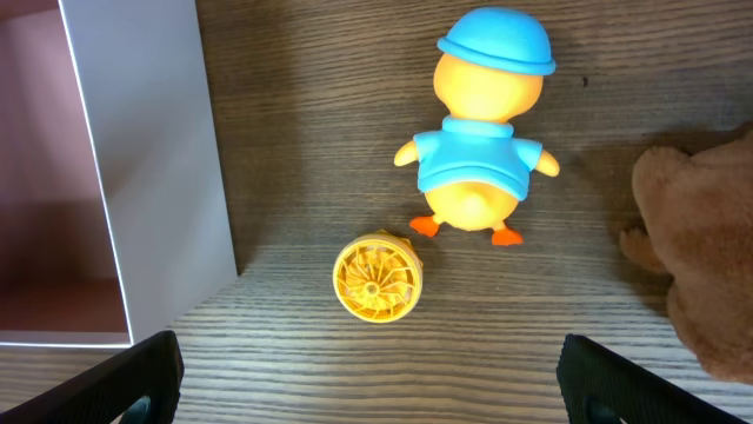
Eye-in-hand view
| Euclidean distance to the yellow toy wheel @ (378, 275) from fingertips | 12.1 cm |
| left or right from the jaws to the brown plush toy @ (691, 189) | Right |
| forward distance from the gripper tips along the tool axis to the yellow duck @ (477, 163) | 9.6 cm |
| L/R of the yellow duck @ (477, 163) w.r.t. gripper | Right |
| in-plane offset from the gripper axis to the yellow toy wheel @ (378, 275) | 0.2 cm to the right, then 5.2 cm down |
